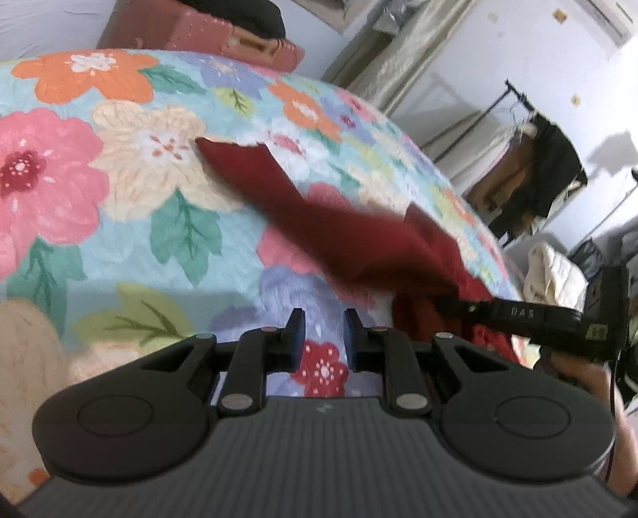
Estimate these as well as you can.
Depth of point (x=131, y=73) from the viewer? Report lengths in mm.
247 mm
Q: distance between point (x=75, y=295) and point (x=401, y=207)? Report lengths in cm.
44.9 cm
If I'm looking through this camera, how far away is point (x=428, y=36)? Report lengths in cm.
100.8 cm
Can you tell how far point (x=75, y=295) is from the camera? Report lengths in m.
0.122 m
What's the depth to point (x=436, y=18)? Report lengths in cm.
94.6 cm
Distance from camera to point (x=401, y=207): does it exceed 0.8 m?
no
